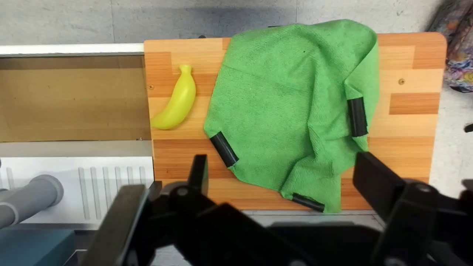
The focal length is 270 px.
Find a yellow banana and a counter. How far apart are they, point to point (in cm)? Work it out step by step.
Yellow banana: pixel (177, 99), depth ≈ 34.8 cm
Counter: pixel (402, 122), depth ≈ 35.9 cm
Offset across the image ≈ 29.8 cm
Depth offset = 35.9 - 34.8 = 1.1 cm
Total distance = √(offset across the image² + depth offset²) = √(29.8² + 1.1²) = 29.8 cm
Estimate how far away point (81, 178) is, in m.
0.41
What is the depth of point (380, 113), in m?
0.36
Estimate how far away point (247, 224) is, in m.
0.09
